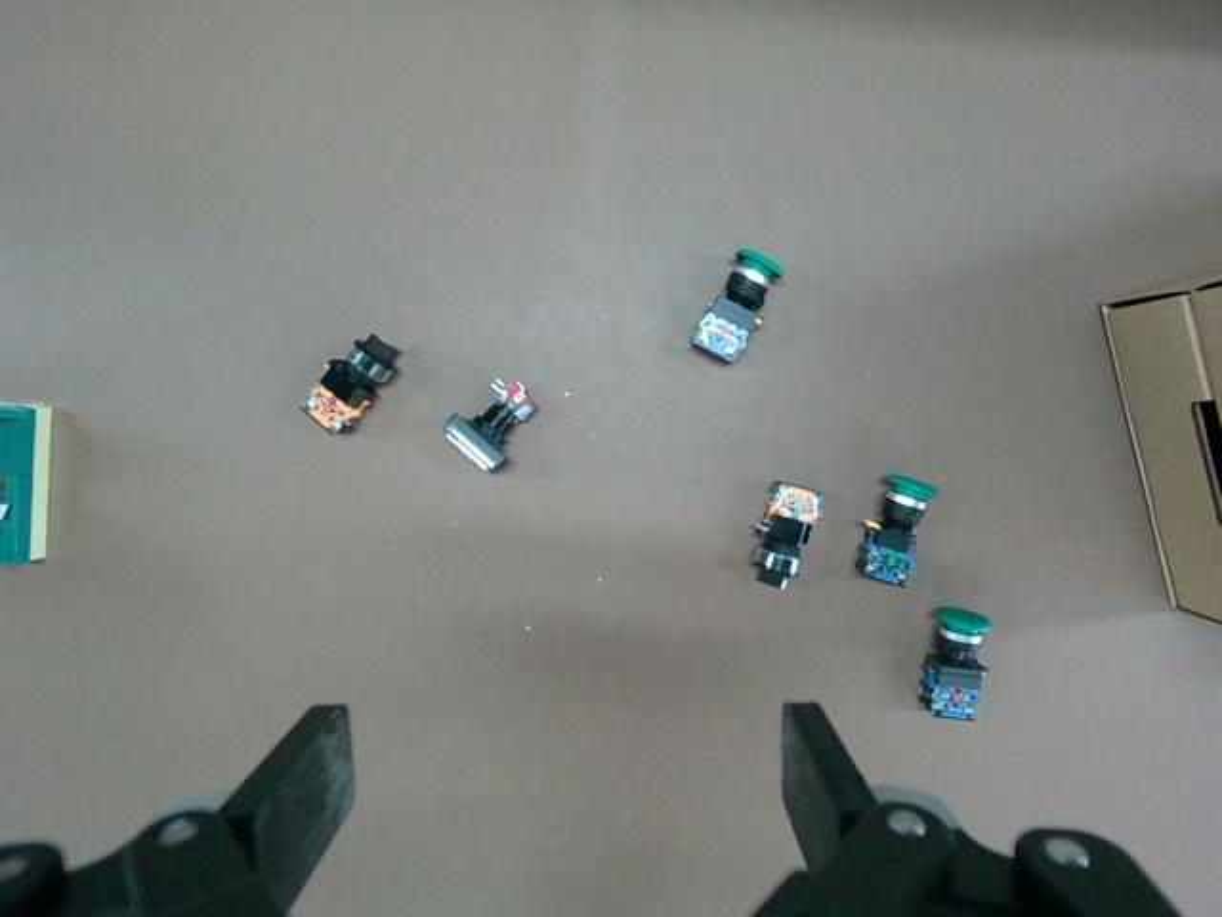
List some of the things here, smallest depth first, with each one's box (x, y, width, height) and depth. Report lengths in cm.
1. cardboard box: [1102, 275, 120, 348]; 50.0 cm
2. teal box: [0, 403, 52, 162]; 54.7 cm

